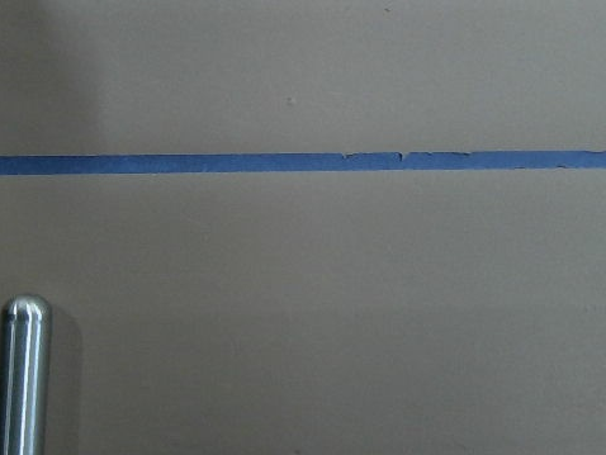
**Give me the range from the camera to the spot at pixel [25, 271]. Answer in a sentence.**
In this image, the depth of the spot at pixel [25, 271] is roughly 0.312 meters.

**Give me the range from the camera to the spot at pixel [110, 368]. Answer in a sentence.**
In this image, the depth of the spot at pixel [110, 368] is roughly 0.316 meters.

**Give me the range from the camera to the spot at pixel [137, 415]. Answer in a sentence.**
In this image, the depth of the spot at pixel [137, 415] is roughly 0.318 meters.

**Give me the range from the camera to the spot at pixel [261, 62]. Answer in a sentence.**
In this image, the depth of the spot at pixel [261, 62] is roughly 0.313 meters.

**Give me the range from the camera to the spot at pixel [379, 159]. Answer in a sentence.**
In this image, the depth of the spot at pixel [379, 159] is roughly 0.319 meters.

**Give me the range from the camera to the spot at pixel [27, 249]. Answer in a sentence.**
In this image, the depth of the spot at pixel [27, 249] is roughly 0.312 meters.

